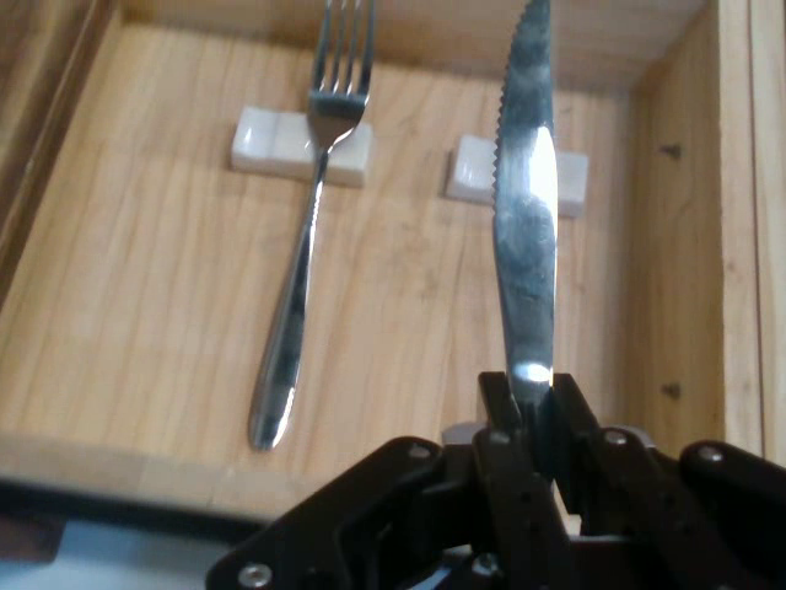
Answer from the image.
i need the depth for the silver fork Roughly 411 mm.
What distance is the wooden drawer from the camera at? Maybe 394 mm.
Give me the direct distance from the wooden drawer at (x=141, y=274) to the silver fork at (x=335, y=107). Roughly 138 mm in a straight line.
